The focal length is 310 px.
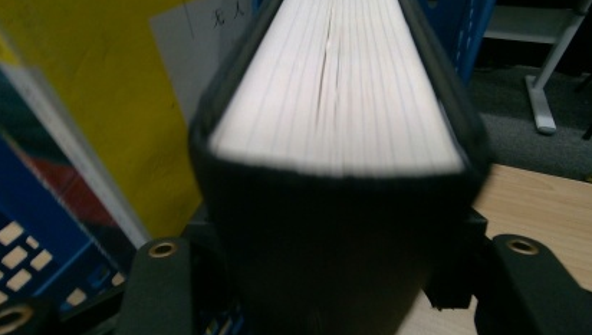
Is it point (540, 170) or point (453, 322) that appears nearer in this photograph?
point (453, 322)

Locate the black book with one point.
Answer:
[329,239]

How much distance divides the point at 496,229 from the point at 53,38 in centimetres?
32.8

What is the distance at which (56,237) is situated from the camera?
213 mm

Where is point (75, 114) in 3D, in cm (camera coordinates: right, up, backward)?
(-6.9, 1.7, -9.7)

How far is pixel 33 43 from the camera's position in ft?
0.276

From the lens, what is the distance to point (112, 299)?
0.065 meters

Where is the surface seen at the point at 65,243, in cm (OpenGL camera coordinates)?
(-16.4, -5.4, -22.0)

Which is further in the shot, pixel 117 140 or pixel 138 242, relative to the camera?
pixel 138 242

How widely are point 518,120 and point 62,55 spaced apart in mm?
1772

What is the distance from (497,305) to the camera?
0.205 ft

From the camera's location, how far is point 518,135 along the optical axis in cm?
137.0

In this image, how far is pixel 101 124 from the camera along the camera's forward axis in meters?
0.104

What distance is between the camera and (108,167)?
111mm

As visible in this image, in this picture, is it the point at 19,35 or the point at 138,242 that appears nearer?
the point at 19,35

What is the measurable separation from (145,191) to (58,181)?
46 millimetres

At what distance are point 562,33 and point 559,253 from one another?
1.674 meters

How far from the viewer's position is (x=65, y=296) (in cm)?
17.1
